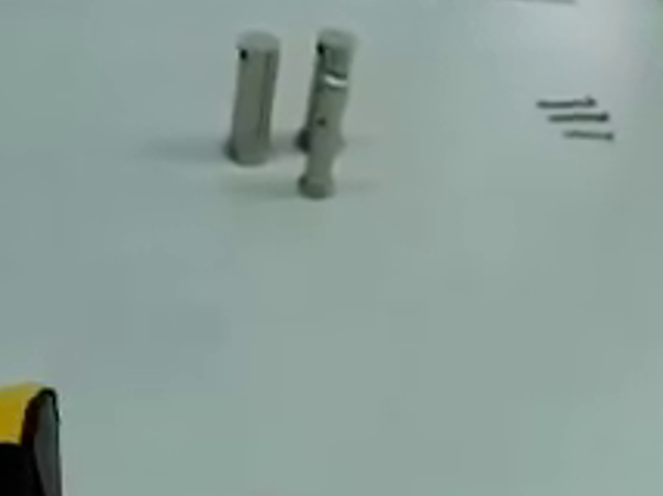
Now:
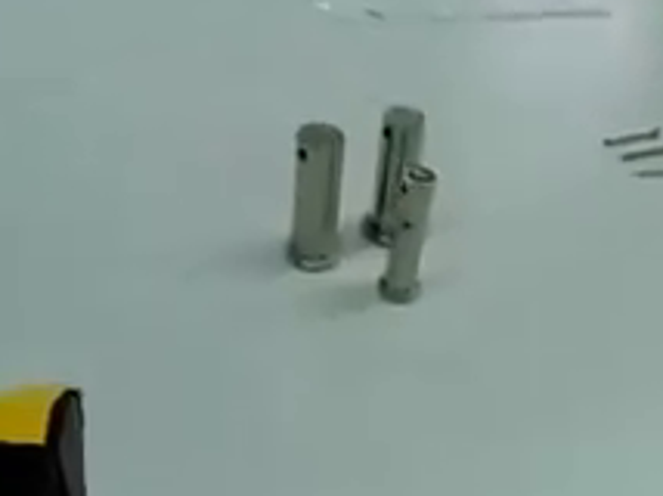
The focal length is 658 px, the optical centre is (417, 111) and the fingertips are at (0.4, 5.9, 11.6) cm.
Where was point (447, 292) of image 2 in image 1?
[360, 197]
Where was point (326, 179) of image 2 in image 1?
[262, 82]
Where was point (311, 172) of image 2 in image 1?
[249, 73]
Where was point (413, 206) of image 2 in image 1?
[328, 105]
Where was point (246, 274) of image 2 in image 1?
[184, 161]
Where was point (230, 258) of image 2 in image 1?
[173, 148]
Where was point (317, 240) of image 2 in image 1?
[252, 141]
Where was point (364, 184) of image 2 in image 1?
[298, 96]
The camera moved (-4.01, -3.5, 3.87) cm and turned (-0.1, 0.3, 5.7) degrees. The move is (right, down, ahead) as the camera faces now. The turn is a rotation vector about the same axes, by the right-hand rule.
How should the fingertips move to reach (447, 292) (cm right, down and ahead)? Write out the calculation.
Match in image 1: (360, 197)
Lens distortion: small
Corrected for the turn = (360, 197) rotated by (0.1, -0.3, -5.7) degrees = (365, 201)
Disparity in y = 201 − 292 = -91 px
Pixels from centre = 201 − 111 = 90 px
Depth = (focal length × move down − pixels from centre × move ahead) / disparity = (658 × (-3.5) − 90 × 3.87) / (-91) = (-2303 − 348.3) / (-91) = -2651.3 / (-91) = 29.1 cm
Right of the camera ≈ 1.4 cm
Down from the camera ≈ 8.2 cm
From the fingertips = (right, down, depth) − fingertips = (1.4, 8.2, 29.1) − (0.4, 5.9, 11.6) = (1.0, 2.3, 17.5) cm
Between the fingers? no
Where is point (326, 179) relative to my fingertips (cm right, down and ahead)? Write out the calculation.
Match in image 1: (262, 82)
Lens distortion: small
Corrected for the turn = (262, 82) rotated by (0.1, -0.3, -5.7) degrees = (256, 97)
Disparity in y = 97 − 179 = -82 px
Pixels from centre = 97 − 111 = -14 px
Depth = (focal length × move down − pixels from centre × move ahead) / disparity = (658 × (-3.5) − (-14) × 3.87) / (-82) = (-2303 − (-54.18)) / (-82) = -2248.82 / (-82) = 27.4 cm
Right of the camera = (x − centre x) × depth / focal length = (326 − 417) × 27.4 / 658 = -3.8 cm
Down from the camera = (y − centre y) × depth / focal length = (179 − 111) × 27.4 / 658 = 2.8 cm
From the fingertips = (right, down, depth) − fingertips = (-3.8, 2.8, 27.4) − (0.4, 5.9, 11.6) = (-4.2, -3.1, 15.8) cm
Between the fingers? no
